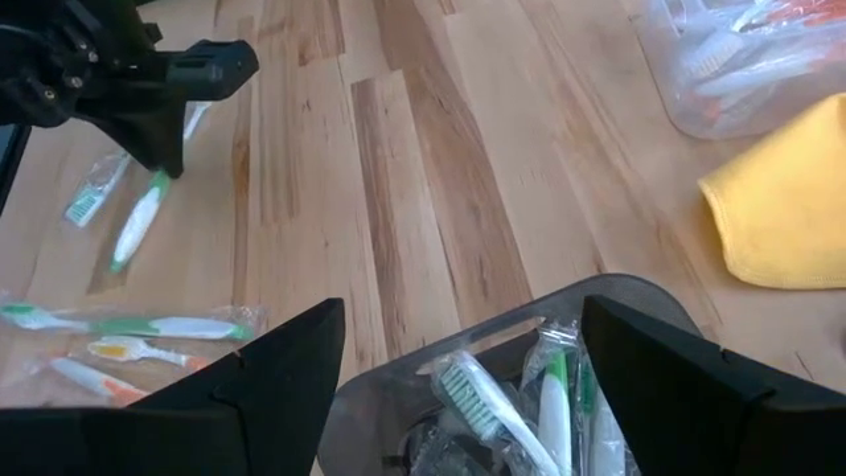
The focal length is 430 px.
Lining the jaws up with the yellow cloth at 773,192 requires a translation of 6 in to the right and 0 in up.
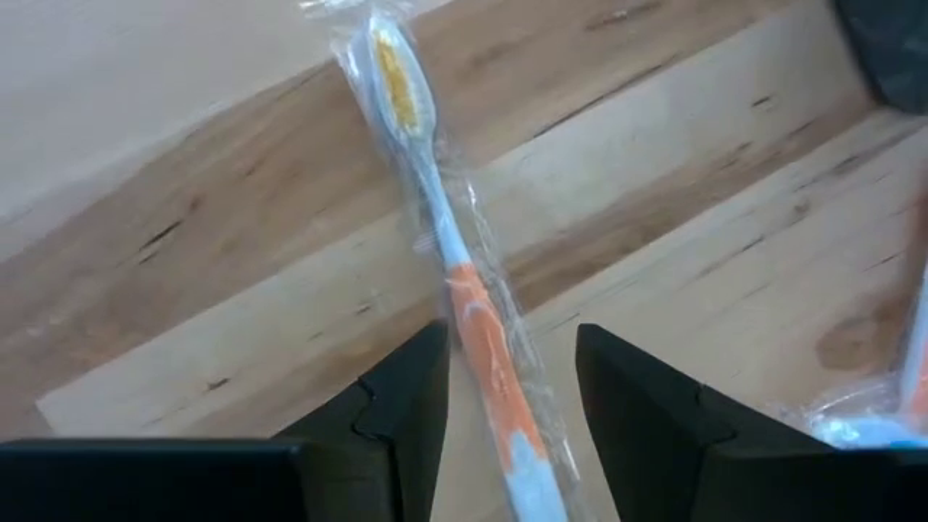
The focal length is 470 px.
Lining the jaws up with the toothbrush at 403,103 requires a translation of 1 in to the left and 2 in up.
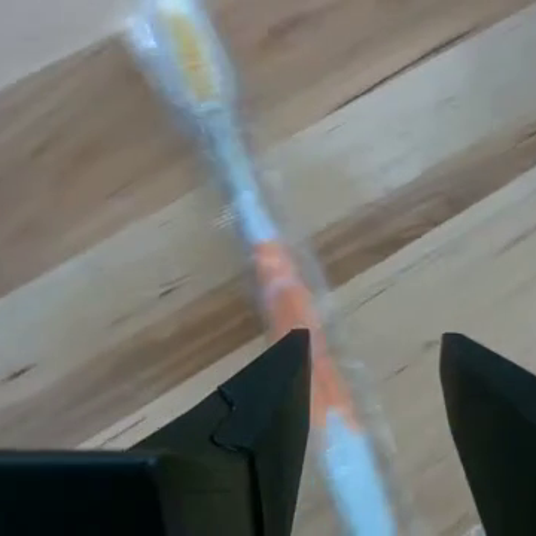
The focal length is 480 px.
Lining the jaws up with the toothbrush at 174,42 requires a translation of 2 in to the left and 3 in up.
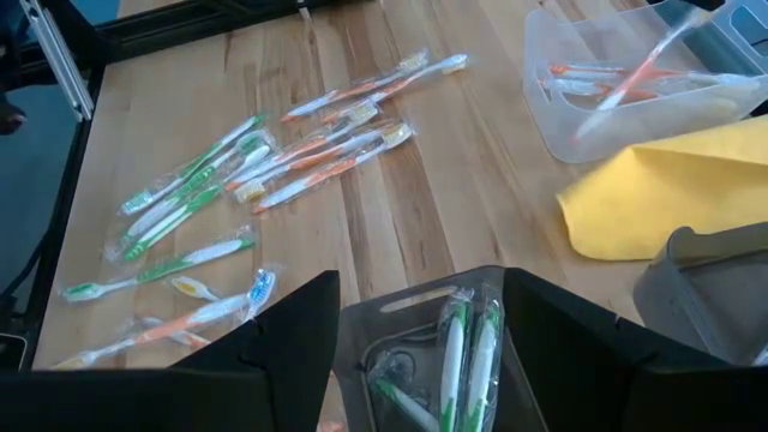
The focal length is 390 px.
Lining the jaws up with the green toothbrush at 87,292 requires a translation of 12 in to the left and 6 in down.
